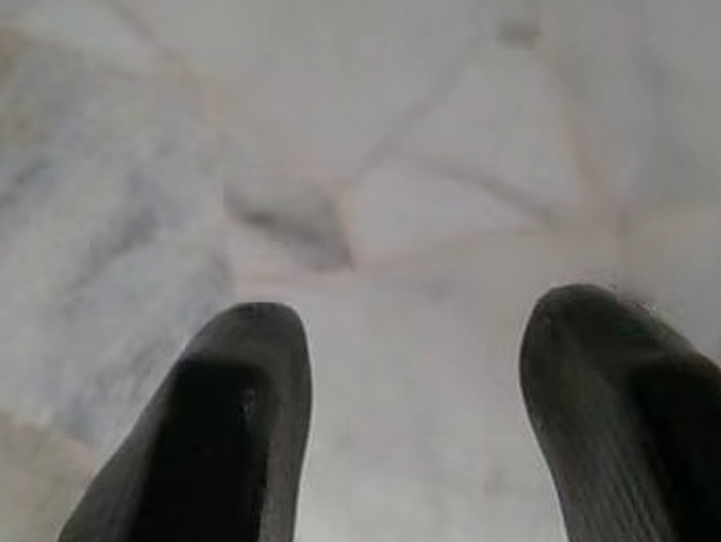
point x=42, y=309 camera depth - 76 centimeters
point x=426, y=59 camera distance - 70 centimeters
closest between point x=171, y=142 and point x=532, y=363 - point x=532, y=363
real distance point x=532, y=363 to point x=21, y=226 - 75 centimeters
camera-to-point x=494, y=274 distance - 68 centimeters
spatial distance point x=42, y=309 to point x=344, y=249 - 28 centimeters
